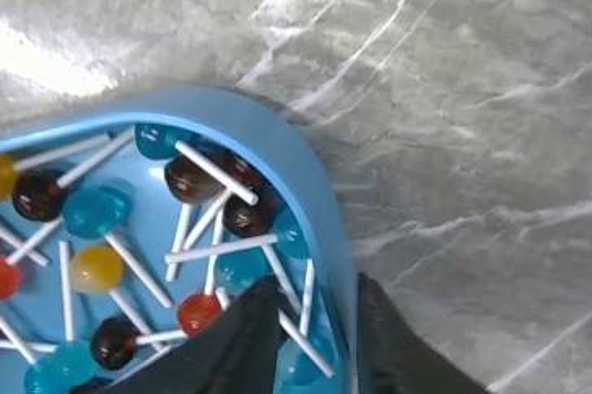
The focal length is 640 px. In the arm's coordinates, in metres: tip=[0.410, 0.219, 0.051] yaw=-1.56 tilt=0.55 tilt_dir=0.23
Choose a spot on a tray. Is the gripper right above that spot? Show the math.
Tray: pixel (329, 209)
Spot straight below the gripper: (324, 268)
Error right in the image ~ -0.001 m
Error up in the image ~ 0.012 m
Image right, in the arm's axes = (cos(yaw), sin(yaw)) = (cos(-1.56), sin(-1.56)) = (0.011, -1.000)
Image up, in the arm's axes = (-sin(yaw), cos(yaw)) = (1.000, 0.011)
Move = error right * image right + error up * image up = -0.001 * (0.011, -1.000) + 0.012 * (1.000, 0.011) = (0.012, 0.001) m
New position = tip + move = (0.410, 0.219) + (0.012, 0.001) = (0.422, 0.220) m
Distance to move = sqrt(0.012**2 + 0.001**2) = 0.012 m
Lined up (within 0.02 m)? 0.012 < 0.02, so yes
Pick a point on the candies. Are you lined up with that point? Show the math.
Candies: pixel (98, 217)
Spot straight below the gripper: (324, 268)
Error right in the image ~ -0.065 m
Error up in the image ~ 0.008 m
Image right, in the arm's axes = (cos(yaw), sin(yaw)) = (cos(-1.56), sin(-1.56)) = (0.011, -1.000)
Image up, in the arm's axes = (-sin(yaw), cos(yaw)) = (1.000, 0.011)
Move = error right * image right + error up * image up = -0.065 * (0.011, -1.000) + 0.008 * (1.000, 0.011) = (0.007, 0.065) m
New position = tip + move = (0.410, 0.219) + (0.007, 0.065) = (0.417, 0.284) m
Distance to move = sqrt(0.007**2 + 0.065**2) = 0.065 m
Lined up (within 0.02 m)? 0.065 >= 0.02, so no
